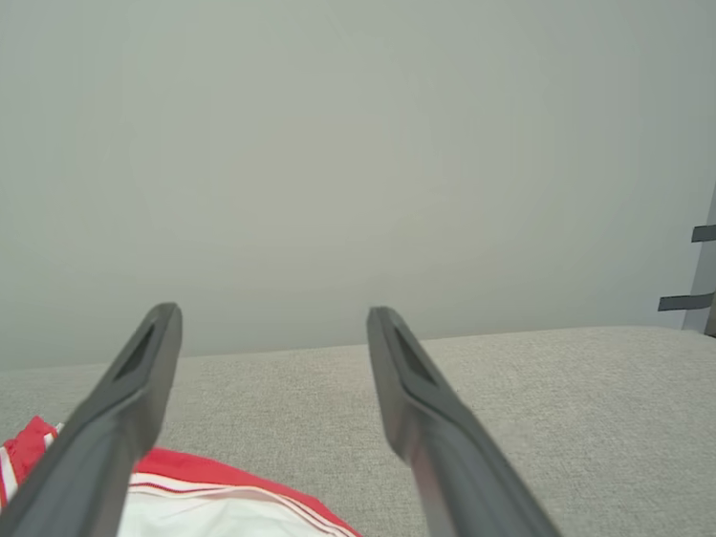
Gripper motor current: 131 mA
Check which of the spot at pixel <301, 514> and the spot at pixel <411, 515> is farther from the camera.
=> That's the spot at pixel <411, 515>.
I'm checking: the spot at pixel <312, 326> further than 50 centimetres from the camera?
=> Yes.
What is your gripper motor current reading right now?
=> 131 mA
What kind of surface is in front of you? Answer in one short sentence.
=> It is a speckled grey surface with a plain pale wall or panel behind it.
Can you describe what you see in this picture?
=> Two grey gripper fingers reach over a speckled grey surface, with a red and white piece of fabric at the lower left and a plain pale backdrop behind.
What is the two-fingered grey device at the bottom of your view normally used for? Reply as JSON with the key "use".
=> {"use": "gripping and picking up objects"}
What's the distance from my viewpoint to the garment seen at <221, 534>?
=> About 19 centimetres.
